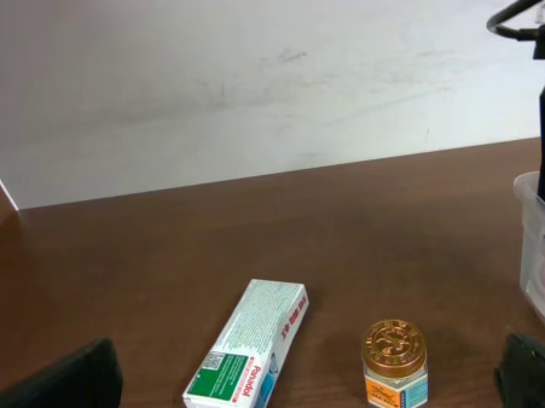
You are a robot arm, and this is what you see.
| TCP vertical move in camera frame for the box @ (x=227, y=394) | down |
| lateral correction for the small gold-lidded jar | right |
| the box @ (x=227, y=394) lateral displacement (millimeters; use signs: + is left) | 55 |
| TCP to the small gold-lidded jar along tool axis (millimeters) | 112 |
| fingertip plane to the box @ (x=227, y=394) (millimeters) | 105 |
